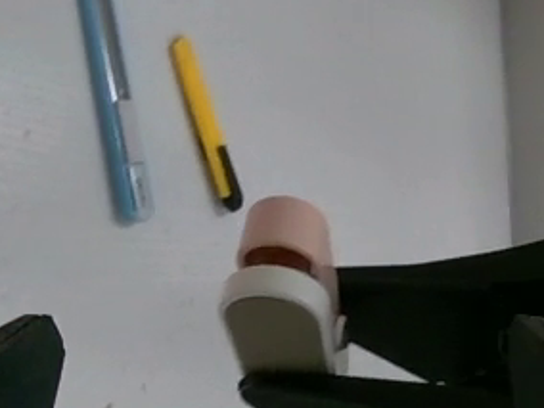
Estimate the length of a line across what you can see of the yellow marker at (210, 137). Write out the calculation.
Physical size ≈ 10.1 cm
Edges: (178, 39), (234, 210)
Size in pixels = √((234 − 178)² + (210 − 39)²) = 180 px
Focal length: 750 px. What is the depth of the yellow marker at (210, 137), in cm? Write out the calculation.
Distance from the camera = focal length × physical size ÷ size in pixels = 750 × 10.1 ÷ 180 = 42.1 cm
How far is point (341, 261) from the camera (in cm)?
54.7
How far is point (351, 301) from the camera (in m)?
0.23
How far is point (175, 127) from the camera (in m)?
0.42
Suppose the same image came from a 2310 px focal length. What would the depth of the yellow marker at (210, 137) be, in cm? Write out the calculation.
Distance from the camera = focal length × physical size ÷ size in pixels = 2310 × 10.1 ÷ 180 = 129.6 cm
